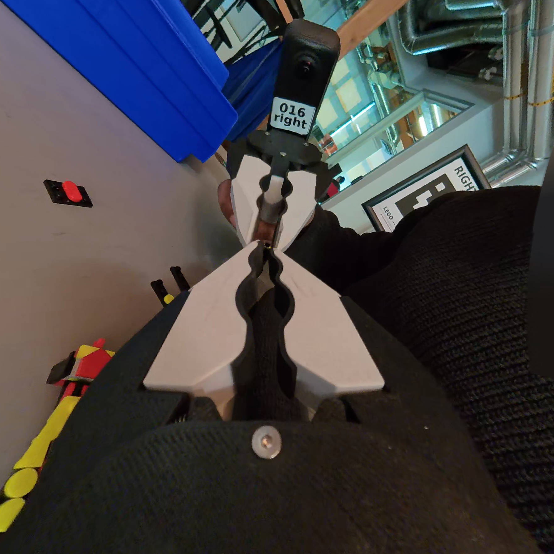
Let me know the depth of point [447, 218]. Answer in cm. Leave out the unit.
26.5
What's the camera depth reading for point [416, 52] in cm? Leave out the unit.
300.6
I'm checking: point [232, 238] further than 30 cm from the camera?
Yes
Distance of point [229, 313] from camera < 6 cm?
No
Point [125, 114] vs point [208, 317]: is the first one farther from the camera?
Yes
I'd like to know the distance between point [335, 9] and point [232, 238]. Answer in cm. Leave out the unit.
646.0
How far away does point [335, 9] sit from the point where this was shot in cm? Leave out the unit.
450.2
